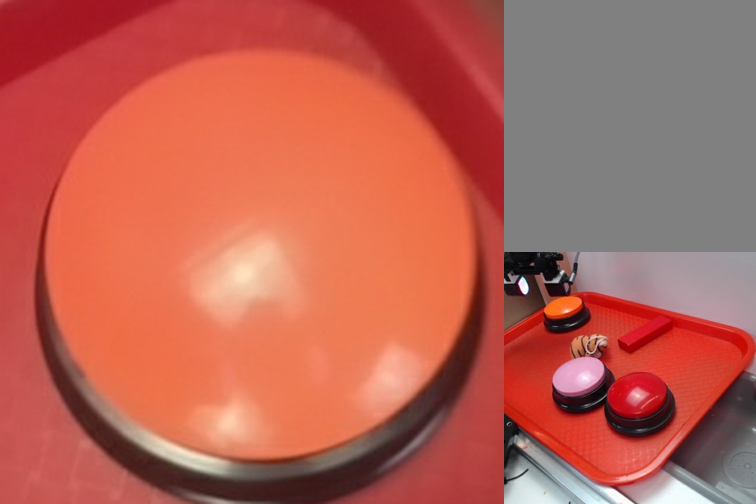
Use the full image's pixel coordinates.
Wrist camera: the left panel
(1) How wide must the gripper open to fit around the orange button at pixel [259, 265], in centimeters? Leave out the unit.
Solution: 7.0
